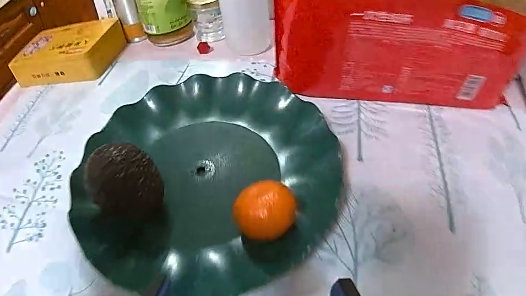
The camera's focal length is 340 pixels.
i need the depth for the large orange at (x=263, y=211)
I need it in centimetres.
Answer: 22.9 centimetres
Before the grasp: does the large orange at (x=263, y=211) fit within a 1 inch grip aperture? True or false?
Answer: false
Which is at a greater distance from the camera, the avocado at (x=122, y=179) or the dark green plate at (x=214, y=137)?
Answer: the dark green plate
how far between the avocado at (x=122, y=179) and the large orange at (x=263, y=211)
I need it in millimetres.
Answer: 108 millimetres
